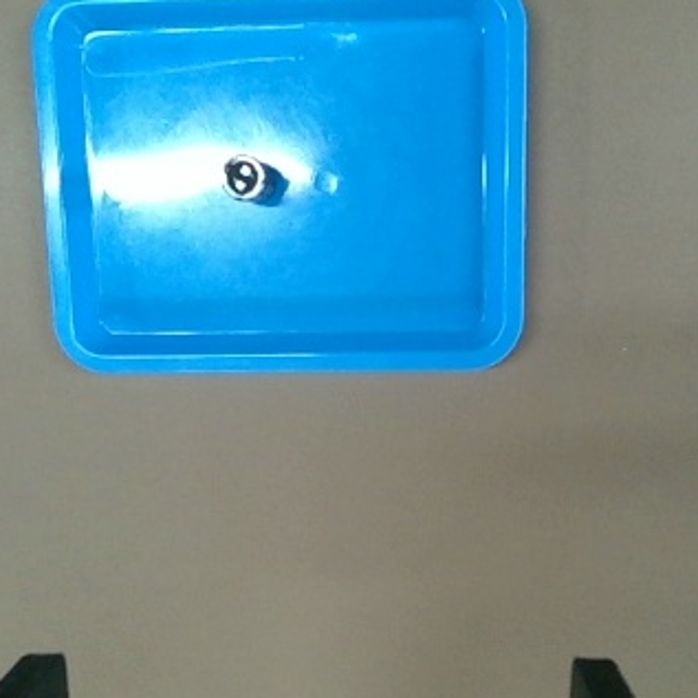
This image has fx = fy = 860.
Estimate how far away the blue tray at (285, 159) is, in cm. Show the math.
Actual size: about 33.2 cm
Edges: (43, 173), (523, 170)
Size in the image = sqrt((523 - 43)^2 + (173 - 170)^2) = 480 px
Depth = focal length * actual size / size in the image = 860 * 33.2 / 480 = 59.5 cm
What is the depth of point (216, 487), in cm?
65.4
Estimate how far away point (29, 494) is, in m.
0.662
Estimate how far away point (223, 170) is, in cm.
61.0
